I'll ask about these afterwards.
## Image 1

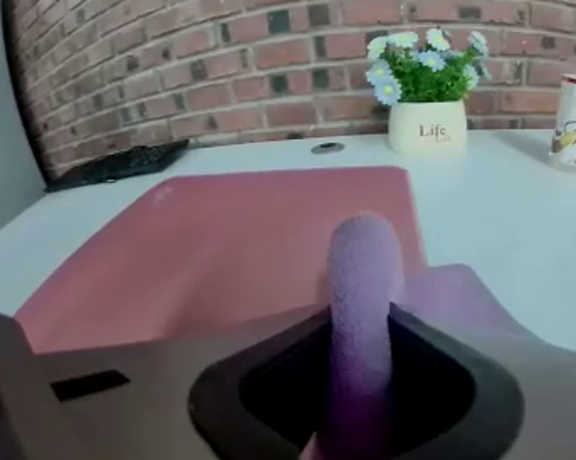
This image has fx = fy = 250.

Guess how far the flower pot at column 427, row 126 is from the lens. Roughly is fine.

29 cm

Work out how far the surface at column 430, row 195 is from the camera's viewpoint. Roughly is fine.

24 cm

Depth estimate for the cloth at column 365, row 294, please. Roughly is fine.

10 cm

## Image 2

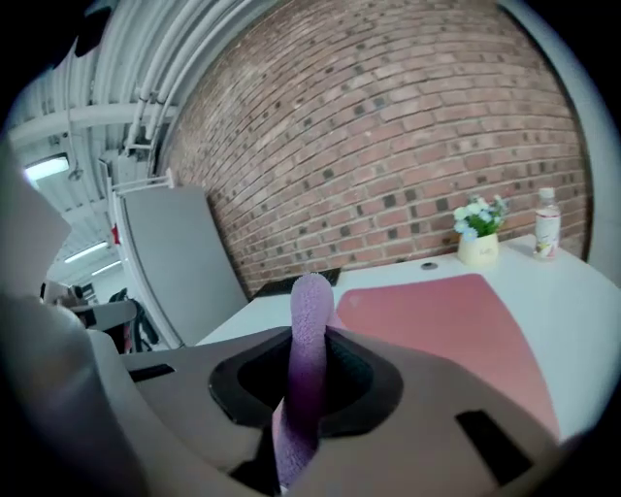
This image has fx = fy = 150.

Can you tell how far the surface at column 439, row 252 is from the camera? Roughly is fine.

44 cm

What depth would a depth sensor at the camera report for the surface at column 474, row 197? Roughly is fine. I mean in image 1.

21 cm

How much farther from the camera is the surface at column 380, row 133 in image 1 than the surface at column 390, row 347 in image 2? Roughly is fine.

38 cm

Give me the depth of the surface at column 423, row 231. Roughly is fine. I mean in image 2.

45 cm

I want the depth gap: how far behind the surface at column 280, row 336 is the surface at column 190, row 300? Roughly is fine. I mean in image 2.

55 cm

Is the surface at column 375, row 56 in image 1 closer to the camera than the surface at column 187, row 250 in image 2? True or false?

true

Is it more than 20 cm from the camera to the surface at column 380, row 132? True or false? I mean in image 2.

true

